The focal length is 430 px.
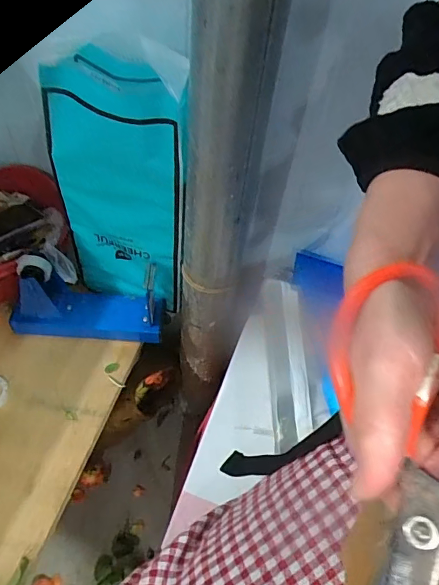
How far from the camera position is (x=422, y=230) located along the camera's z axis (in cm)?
23.8

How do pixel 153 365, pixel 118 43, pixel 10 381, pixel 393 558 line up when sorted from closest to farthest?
pixel 393 558 → pixel 118 43 → pixel 10 381 → pixel 153 365

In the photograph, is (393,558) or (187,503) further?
(187,503)

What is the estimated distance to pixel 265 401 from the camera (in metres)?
0.513

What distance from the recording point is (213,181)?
415 mm

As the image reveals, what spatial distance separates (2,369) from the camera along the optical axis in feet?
1.805

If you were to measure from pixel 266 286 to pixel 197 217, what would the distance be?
0.505 feet

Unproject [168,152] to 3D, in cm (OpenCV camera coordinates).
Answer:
(-5.1, -14.0, 43.0)

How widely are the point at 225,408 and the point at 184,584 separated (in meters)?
0.218

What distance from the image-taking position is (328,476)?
313 millimetres

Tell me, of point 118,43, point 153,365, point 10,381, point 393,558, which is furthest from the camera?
point 153,365

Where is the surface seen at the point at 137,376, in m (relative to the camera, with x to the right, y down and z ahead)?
(-0.140, 0.144, 0.741)

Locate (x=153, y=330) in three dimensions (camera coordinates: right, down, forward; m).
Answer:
(-0.089, 0.051, 0.582)

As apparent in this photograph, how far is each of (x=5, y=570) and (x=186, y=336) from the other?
0.352 metres

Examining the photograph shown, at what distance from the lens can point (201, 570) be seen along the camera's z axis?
30.7cm

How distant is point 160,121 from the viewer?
398 millimetres

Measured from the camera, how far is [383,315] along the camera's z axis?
19.4 cm

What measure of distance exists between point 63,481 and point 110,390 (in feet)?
0.388

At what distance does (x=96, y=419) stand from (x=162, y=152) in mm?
328

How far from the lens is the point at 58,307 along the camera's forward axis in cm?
57.7

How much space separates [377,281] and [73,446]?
43.4 centimetres

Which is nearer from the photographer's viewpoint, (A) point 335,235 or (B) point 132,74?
(B) point 132,74

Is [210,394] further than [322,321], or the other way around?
[210,394]
